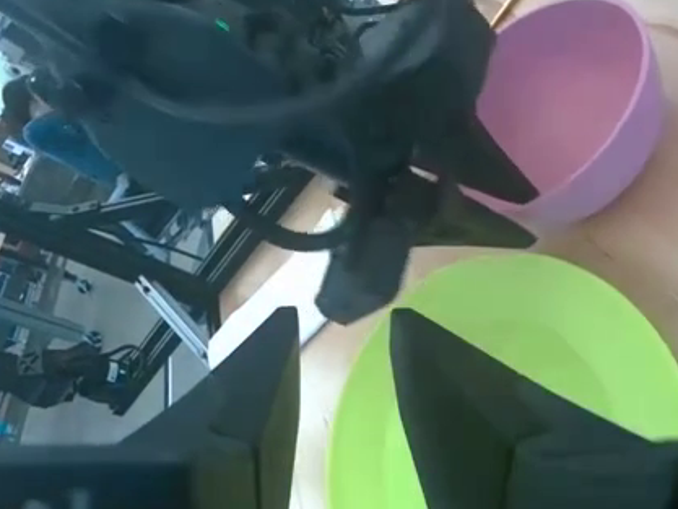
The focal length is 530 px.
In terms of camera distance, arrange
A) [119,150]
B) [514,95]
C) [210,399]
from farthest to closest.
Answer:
[514,95], [119,150], [210,399]

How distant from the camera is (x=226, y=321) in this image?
0.638m

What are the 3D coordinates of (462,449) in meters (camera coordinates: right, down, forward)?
(0.017, 0.026, 0.073)

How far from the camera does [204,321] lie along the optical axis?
2.259 ft

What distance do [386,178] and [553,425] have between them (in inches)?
7.34

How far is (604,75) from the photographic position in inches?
13.28

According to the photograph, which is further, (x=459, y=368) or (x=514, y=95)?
(x=514, y=95)

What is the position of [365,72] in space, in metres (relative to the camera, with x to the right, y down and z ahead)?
(0.011, -0.077, 0.220)

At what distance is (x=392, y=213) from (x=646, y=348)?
14.9 cm

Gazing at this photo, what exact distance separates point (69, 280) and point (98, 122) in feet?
15.712

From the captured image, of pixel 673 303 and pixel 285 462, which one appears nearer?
pixel 285 462

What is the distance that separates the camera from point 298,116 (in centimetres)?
18.5

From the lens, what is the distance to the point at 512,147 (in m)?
0.381

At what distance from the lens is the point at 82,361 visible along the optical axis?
2.512 ft

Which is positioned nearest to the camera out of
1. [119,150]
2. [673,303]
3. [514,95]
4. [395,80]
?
[119,150]

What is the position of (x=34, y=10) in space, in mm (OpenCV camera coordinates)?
(-94, -76, 154)

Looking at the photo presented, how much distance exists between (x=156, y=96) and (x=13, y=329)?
416.8 cm

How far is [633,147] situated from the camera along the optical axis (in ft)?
0.918

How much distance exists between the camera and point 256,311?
60.2 cm

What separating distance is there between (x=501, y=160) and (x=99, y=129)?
208mm

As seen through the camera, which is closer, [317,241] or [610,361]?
[317,241]

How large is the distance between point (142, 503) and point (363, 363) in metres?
0.393

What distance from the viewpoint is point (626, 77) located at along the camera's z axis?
323mm
